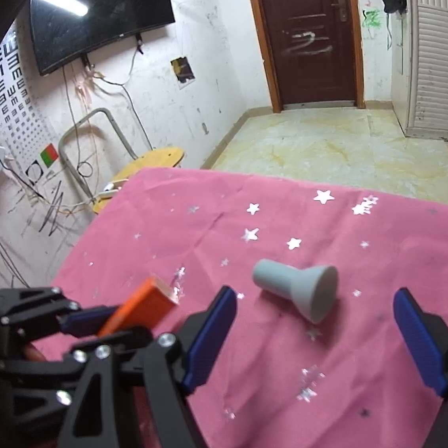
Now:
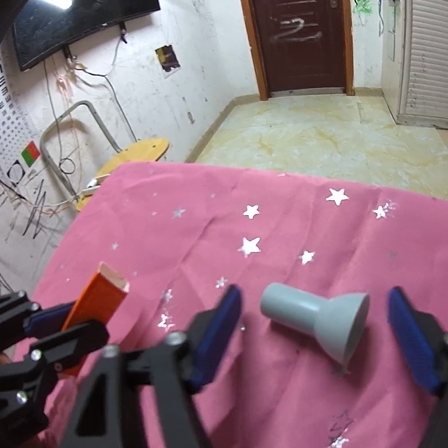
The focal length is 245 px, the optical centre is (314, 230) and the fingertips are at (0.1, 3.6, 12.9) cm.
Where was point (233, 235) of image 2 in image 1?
[237, 226]
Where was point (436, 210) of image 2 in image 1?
[408, 207]
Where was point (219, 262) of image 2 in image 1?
[224, 247]
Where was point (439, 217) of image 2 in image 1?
[410, 213]
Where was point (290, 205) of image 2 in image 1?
[284, 204]
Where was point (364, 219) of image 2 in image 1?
[344, 214]
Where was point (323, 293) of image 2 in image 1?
[300, 267]
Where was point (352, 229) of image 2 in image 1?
[333, 222]
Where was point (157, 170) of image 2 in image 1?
[175, 174]
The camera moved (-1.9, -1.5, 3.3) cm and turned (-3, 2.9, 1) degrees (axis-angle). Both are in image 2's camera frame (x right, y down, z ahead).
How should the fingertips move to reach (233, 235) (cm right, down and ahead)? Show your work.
Same point in image 1: (237, 226)
Lens distortion: small
With the camera's turn undone = (237, 226) rotated by (3, -2.9, -1) degrees = (223, 214)
Parallax in y = 214 − 235 = -21 px
Pixels from centre = 214 − 230 = -16 px
Depth = (focal length × move down − pixels from centre × move ahead) ÷ parallax = (245 × (-1.5) − (-16) × 3.3) ÷ (-21) = (-367.5 − (-52.8)) ÷ (-21) = -314.7 ÷ (-21) = 15.0 cm
Right of the camera ≈ -5.2 cm
Down from the camera ≈ 0.3 cm
From the fingertips = (right, down, depth) − fingertips = (-5.2, 0.3, 15.0) − (0.1, 3.6, 12.9) = (-5.3, -3.3, 2.1) cm
Between the fingers? no
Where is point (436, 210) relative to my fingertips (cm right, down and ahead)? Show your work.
Same point in image 1: (408, 207)
Lens distortion: too large to triangulate
Estimated depth ≈ 15.4 cm
Right of the camera ≈ 8.4 cm
Down from the camera ≈ -1.4 cm
From the fingertips = (right, down, depth) − fingertips = (8.4, -1.4, 15.4) − (0.1, 3.6, 12.9) = (8.3, -5.0, 2.5) cm
Between the fingers? no
